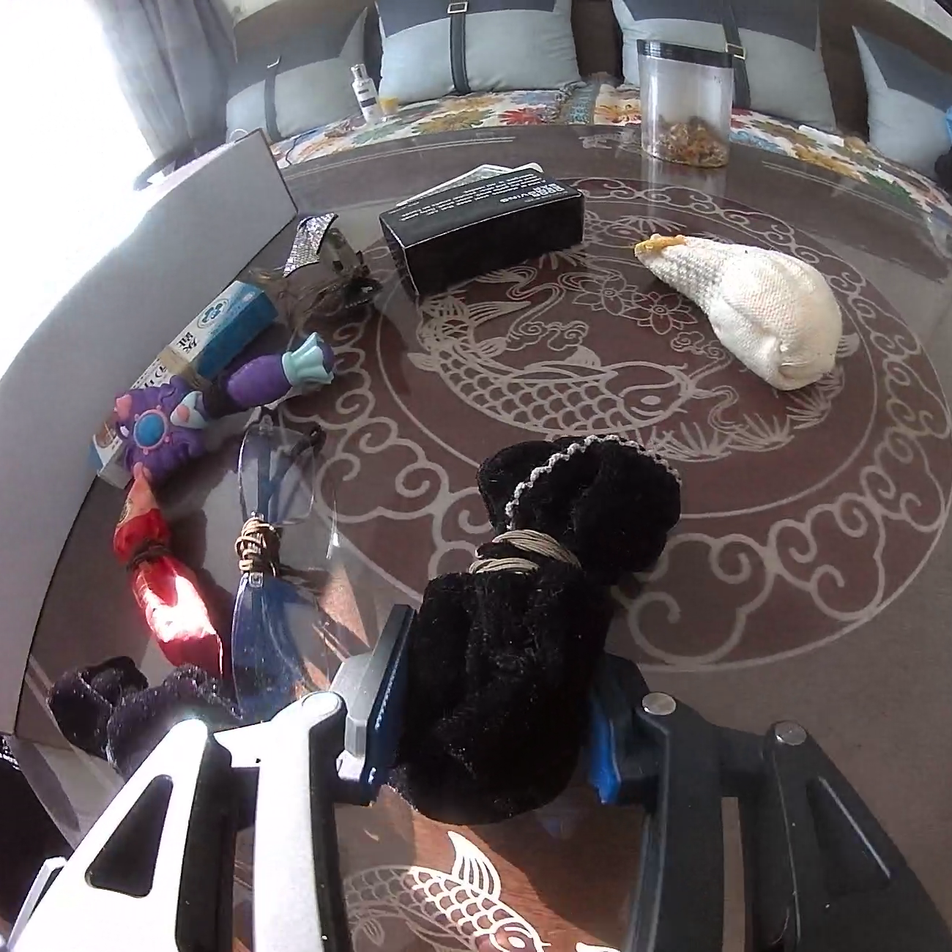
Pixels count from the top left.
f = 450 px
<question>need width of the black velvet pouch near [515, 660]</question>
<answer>~43 millimeters.</answer>
